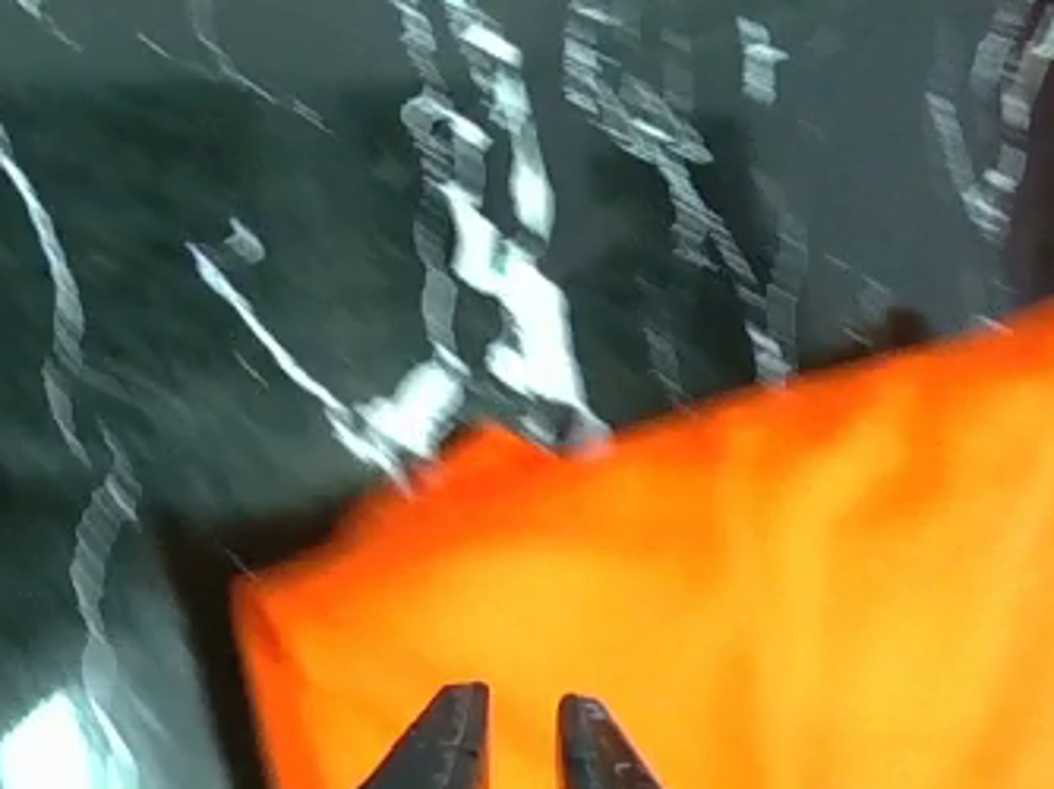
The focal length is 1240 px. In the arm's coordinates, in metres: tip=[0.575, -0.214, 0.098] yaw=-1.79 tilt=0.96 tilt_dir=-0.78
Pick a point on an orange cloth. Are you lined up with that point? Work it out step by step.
Orange cloth: at (837, 591)
Spot straight below the gripper: (325, 655)
Offset right in the image ≈ 0.117 m
Offset up in the image ≈ 0.003 m
Image right, in the arm's axes = (cos(yaw), sin(yaw)) = (cos(-1.79), sin(-1.79)) = (-0.217, -0.976)
Image up, in the arm's axes = (-sin(yaw), cos(yaw)) = (0.976, -0.217)
Move = offset right × image right + offset up × image up = 0.117 × (-0.217, -0.976) + 0.003 × (0.976, -0.217) = (-0.022, -0.115) m
Goal = tip + move = (0.575, -0.214) + (-0.022, -0.115) = (0.553, -0.329) m
Distance to move = √((-0.022)² + (-0.115)²) = 0.117 m
Lined up (within 0.02 m)? 0.117 ≥ 0.02, so no
